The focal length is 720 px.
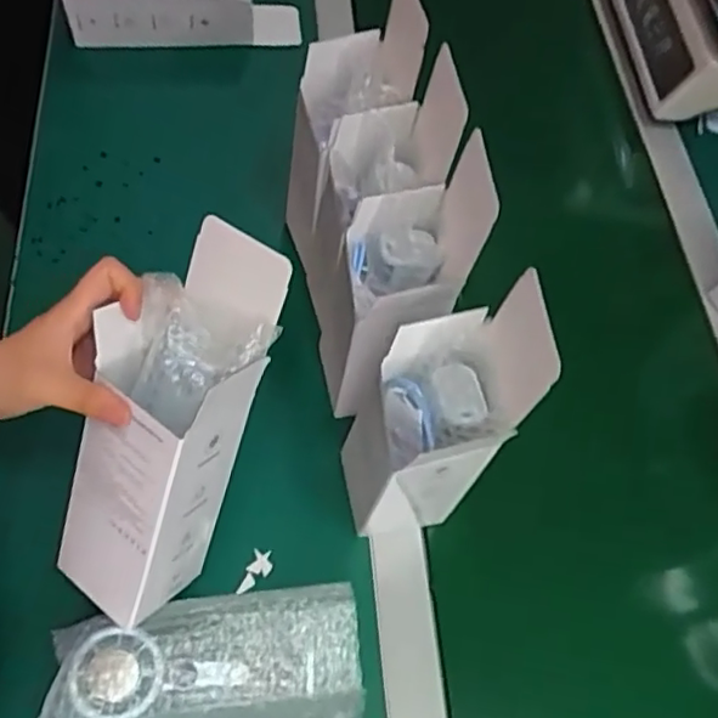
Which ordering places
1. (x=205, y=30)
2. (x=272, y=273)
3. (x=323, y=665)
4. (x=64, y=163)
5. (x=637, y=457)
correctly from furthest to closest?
(x=637, y=457), (x=205, y=30), (x=64, y=163), (x=323, y=665), (x=272, y=273)

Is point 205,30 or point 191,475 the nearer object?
point 191,475

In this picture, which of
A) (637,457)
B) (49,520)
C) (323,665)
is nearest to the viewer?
(323,665)

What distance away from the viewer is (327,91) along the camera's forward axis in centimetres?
55.2

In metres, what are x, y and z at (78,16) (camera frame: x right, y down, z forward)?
(-0.289, -0.349, 0.729)

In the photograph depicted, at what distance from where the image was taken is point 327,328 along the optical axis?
0.643 meters

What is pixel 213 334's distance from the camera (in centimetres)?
40.9

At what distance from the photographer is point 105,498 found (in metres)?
0.423

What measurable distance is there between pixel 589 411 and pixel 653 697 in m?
0.370

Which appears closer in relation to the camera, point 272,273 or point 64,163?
point 272,273

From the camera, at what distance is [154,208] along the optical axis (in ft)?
2.254

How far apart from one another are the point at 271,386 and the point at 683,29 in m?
0.574

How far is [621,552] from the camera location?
0.873 m

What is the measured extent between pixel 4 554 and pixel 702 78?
0.782 m

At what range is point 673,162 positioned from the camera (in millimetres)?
797

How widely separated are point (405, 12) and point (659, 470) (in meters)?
0.632

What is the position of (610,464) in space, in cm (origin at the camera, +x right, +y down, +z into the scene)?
(33.3, 14.3, 97.2)

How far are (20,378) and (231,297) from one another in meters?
0.125

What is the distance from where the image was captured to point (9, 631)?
0.495m

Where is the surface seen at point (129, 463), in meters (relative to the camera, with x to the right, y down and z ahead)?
(-0.132, 0.060, 0.401)

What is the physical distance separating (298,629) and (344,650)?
0.033 meters

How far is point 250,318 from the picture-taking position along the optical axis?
0.406 m

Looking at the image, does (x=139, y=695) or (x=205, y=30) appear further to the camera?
(x=205, y=30)
